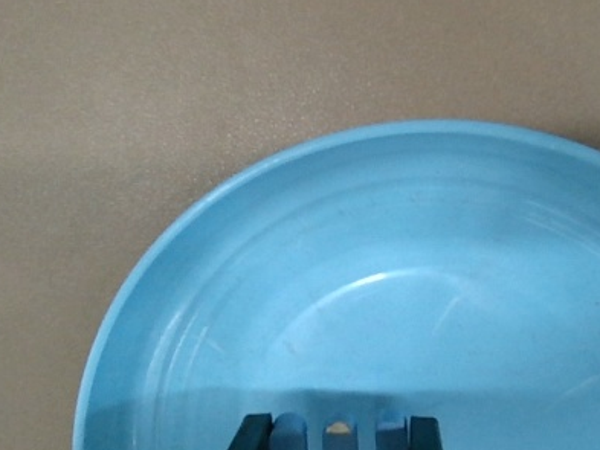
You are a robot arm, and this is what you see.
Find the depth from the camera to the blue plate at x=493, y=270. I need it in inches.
about 6.3 inches

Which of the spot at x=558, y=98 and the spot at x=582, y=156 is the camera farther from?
the spot at x=558, y=98

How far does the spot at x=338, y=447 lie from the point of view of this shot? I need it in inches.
about 5.8 inches

